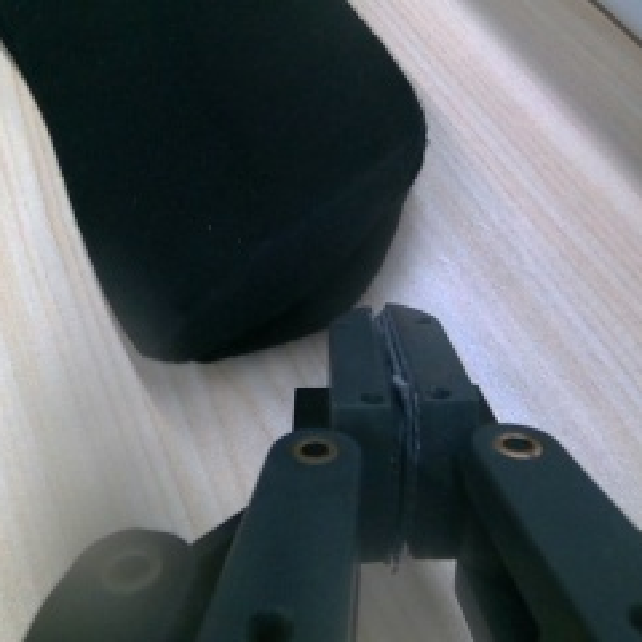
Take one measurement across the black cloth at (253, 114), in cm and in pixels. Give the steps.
Actual size ≈ 8.7 cm
Edges: (70, 199), (386, 53)
Size in the image = √((386 - 70)² + (199 - 53)²) = 348 px
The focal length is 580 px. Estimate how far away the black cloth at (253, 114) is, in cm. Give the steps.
Distance = focal length · actual size / size in the image = 580 · 8.7 / 348 = 14.5 cm
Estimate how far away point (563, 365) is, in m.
0.12
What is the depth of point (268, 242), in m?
0.13
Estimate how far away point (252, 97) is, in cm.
14.2
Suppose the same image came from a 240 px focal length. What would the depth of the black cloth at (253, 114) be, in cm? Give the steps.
Distance = focal length · actual size / size in the image = 240 · 8.7 / 348 = 6.0 cm
